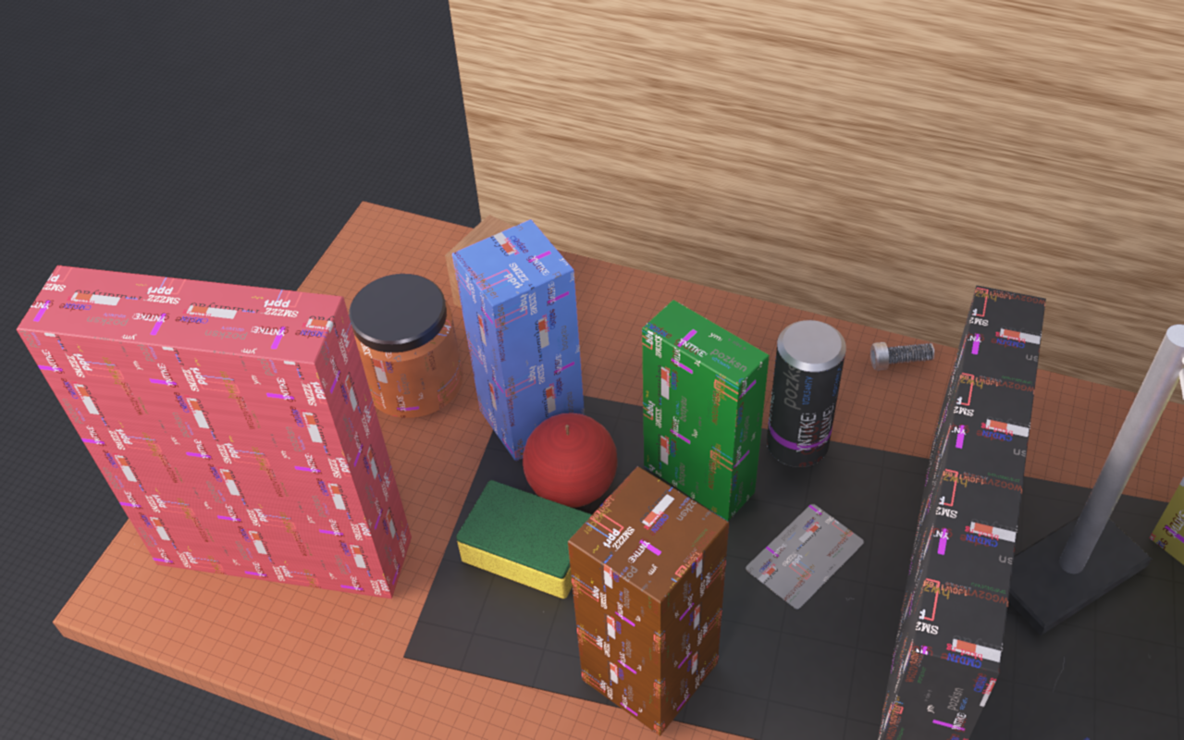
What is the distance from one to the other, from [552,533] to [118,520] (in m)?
1.245

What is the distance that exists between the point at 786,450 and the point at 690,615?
25.5cm

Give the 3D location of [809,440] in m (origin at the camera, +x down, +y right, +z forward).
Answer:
(0.058, 0.179, 1.013)

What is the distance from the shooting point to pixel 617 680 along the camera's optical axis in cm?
88.1

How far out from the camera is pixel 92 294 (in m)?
0.807

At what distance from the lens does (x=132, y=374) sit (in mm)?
806

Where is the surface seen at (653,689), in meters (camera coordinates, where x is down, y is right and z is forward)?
(0.219, 0.042, 0.847)

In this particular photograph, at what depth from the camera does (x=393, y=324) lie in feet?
3.395

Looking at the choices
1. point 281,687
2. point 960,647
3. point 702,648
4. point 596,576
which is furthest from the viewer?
point 281,687

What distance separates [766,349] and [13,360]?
1.605 metres

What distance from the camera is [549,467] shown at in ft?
3.221

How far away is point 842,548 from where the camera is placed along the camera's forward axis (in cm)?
99.3

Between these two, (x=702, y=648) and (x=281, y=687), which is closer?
(x=702, y=648)

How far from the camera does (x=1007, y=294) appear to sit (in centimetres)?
91.4

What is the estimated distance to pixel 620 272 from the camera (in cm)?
120.7

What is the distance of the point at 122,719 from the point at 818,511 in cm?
119.2

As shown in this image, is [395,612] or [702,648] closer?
[702,648]
